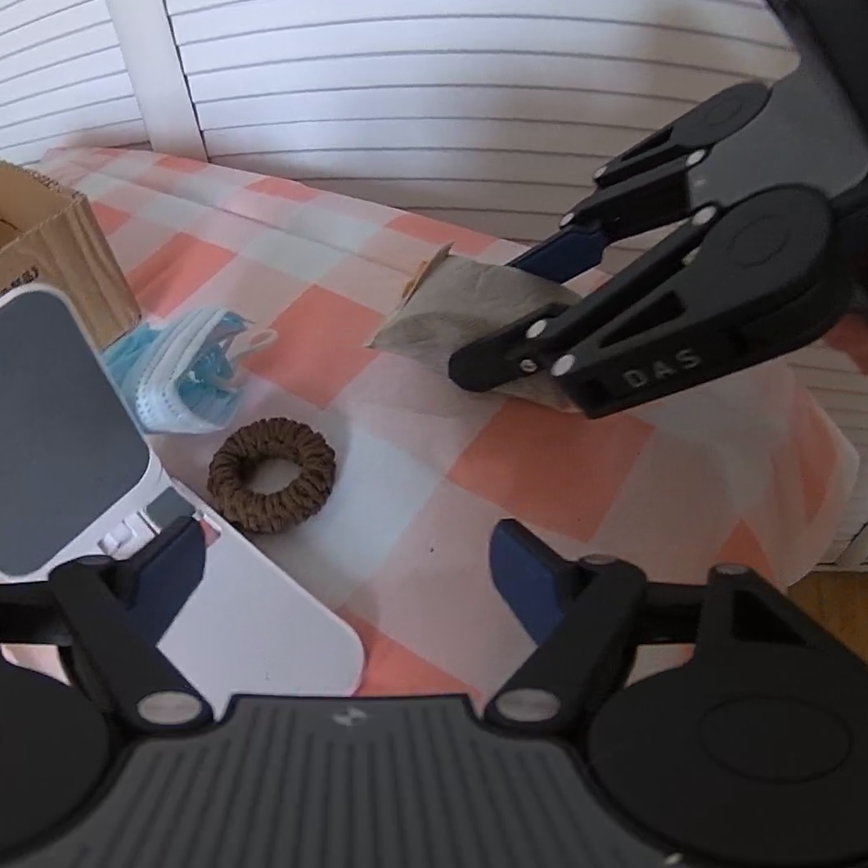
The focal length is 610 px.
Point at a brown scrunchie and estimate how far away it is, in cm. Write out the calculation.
Pixel: (272, 438)
Opposite edges: (227, 519), (315, 431)
Apparent span = √((315 − 227)² + (519 − 431)²) = 124 px
Real span ≈ 4.5 cm
Depth = focal length × real span ÷ apparent span = 610 × 4.5 ÷ 124 = 22.1 cm
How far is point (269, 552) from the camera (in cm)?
20.1
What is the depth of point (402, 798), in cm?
4.5
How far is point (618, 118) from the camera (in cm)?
35.4
